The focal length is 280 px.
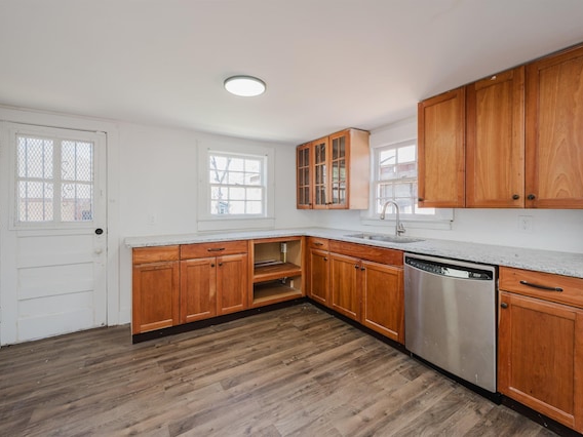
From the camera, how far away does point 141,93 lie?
92.9 inches

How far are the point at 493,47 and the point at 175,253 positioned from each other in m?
3.03

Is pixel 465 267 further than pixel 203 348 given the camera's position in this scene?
No

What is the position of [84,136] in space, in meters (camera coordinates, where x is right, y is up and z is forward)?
(-2.18, 0.86, 2.93)

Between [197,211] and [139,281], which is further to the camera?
[197,211]

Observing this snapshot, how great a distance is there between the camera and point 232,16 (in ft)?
4.66

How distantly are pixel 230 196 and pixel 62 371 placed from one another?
245 centimetres

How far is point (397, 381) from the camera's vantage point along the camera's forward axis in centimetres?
208

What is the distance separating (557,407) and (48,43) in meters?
3.64

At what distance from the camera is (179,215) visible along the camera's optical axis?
11.4 ft

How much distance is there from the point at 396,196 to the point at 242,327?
2331 millimetres

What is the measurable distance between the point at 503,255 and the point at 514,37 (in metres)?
1.37

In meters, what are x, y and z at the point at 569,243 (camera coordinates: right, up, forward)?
(2.04, -0.18, 2.01)

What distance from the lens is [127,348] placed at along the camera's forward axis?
2.58m

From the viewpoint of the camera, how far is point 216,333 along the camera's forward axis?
288cm

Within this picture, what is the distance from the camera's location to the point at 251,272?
3295 millimetres

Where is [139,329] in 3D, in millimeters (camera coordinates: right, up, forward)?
(-1466, -1071, 2672)

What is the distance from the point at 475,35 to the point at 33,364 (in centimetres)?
398

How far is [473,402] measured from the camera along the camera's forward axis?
6.07ft

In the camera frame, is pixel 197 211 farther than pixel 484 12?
Yes

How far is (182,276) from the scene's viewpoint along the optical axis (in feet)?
9.38

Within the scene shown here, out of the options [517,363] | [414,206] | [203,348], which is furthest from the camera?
[414,206]

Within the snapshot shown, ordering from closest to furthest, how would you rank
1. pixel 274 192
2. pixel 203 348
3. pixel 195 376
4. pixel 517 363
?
1. pixel 517 363
2. pixel 195 376
3. pixel 203 348
4. pixel 274 192
